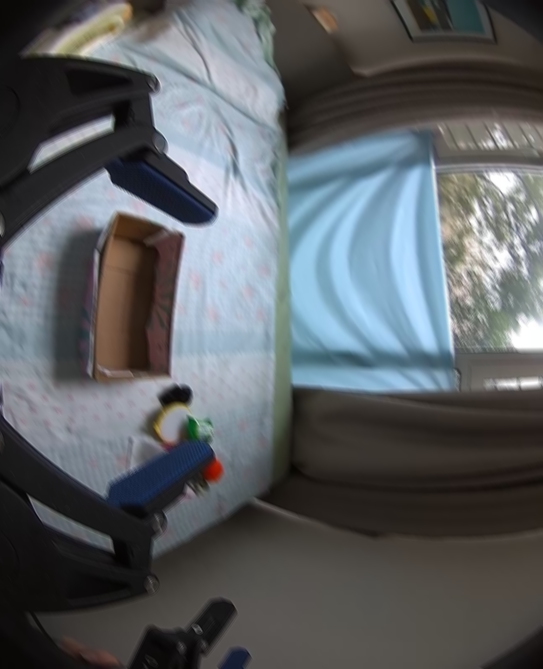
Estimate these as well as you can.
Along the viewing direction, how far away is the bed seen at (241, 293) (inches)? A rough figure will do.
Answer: 32 inches
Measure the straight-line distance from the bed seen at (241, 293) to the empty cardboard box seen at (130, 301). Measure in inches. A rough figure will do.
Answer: 15 inches
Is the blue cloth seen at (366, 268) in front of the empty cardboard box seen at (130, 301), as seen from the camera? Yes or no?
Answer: no
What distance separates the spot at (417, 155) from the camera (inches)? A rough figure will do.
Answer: 35 inches
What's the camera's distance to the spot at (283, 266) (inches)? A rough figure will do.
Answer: 39 inches
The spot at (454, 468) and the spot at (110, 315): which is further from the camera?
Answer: the spot at (454, 468)
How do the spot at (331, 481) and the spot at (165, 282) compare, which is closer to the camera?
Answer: the spot at (165, 282)
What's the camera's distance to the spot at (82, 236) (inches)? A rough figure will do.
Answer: 15 inches
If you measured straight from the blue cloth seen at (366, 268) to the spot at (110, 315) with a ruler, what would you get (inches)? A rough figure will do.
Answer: 39 inches
